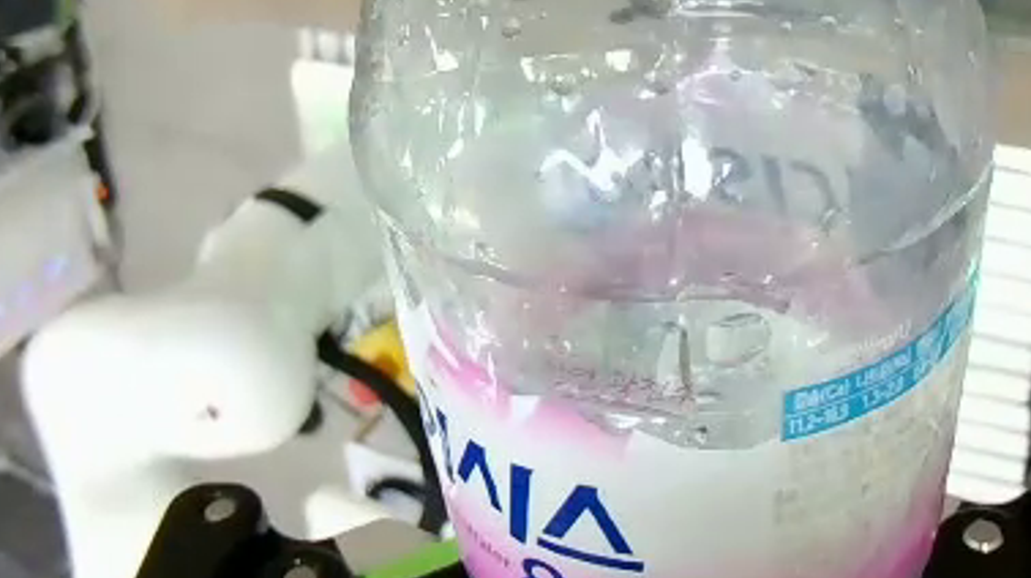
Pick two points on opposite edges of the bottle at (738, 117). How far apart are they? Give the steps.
Real size ≈ 5.8 cm
Edges: (353, 117), (988, 117)
Apparent size = 988 − 353 = 635 px
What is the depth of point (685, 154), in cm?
7.4
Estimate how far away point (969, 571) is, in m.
0.097
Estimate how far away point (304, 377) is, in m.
0.581
